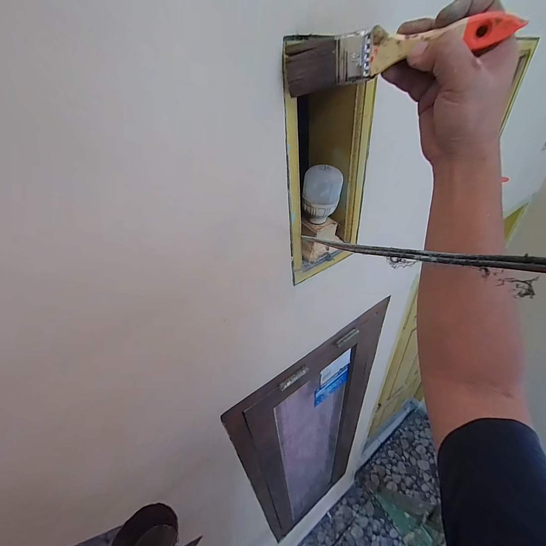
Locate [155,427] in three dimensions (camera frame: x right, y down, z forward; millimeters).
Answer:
(-224, 294, 473)

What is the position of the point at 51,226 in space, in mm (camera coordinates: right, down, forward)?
(-270, -57, 303)

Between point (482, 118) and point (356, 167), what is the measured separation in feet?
0.611

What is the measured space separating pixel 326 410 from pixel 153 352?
0.731 metres

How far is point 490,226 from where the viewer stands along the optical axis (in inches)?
8.58

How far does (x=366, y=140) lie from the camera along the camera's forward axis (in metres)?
0.364

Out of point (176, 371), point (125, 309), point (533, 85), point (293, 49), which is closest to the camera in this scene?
point (293, 49)

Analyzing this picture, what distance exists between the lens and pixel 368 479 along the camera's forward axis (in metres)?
1.827

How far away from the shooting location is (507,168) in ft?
3.422

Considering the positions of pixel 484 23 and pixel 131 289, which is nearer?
pixel 484 23

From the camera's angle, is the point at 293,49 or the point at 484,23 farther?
the point at 293,49

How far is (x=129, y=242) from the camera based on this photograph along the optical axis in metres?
0.413

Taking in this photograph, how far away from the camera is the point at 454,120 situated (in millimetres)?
208

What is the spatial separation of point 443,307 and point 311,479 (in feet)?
7.004

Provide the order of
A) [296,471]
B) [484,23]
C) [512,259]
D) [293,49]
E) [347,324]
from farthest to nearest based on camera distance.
[296,471] > [347,324] > [293,49] > [484,23] > [512,259]

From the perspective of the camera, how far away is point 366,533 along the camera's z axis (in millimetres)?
1676

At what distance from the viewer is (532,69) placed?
937mm

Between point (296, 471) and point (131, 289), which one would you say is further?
point (296, 471)

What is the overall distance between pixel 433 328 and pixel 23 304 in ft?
1.481

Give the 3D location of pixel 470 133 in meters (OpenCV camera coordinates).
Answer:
(0.167, -0.119, 0.211)

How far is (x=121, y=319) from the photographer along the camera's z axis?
1.421 feet

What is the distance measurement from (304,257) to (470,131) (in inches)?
9.96

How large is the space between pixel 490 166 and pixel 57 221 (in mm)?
464
